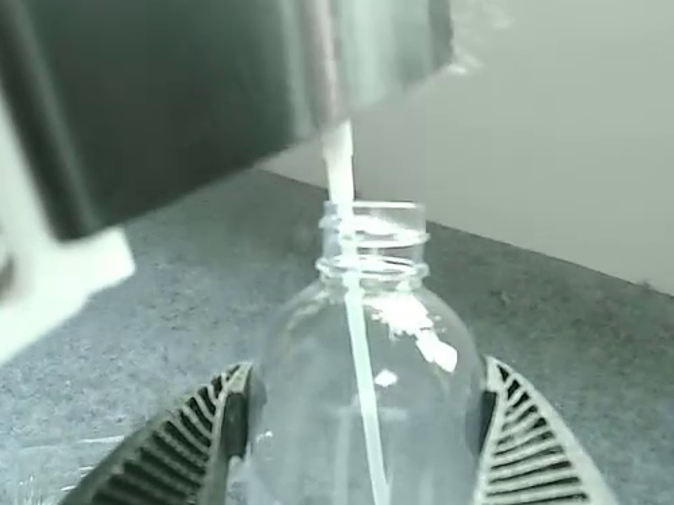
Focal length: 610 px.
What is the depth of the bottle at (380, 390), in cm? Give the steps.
Real span ≈ 4.3 cm
Endpoints: (249, 388), (481, 392)
Span in the image = √((481 - 249)² + (392 - 388)²) = 232 px
Depth = focal length × real span / span in the image = 610 × 4.3 / 232 = 11.3 cm
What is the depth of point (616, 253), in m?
0.45
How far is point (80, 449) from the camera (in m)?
0.32
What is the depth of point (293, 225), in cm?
50.4
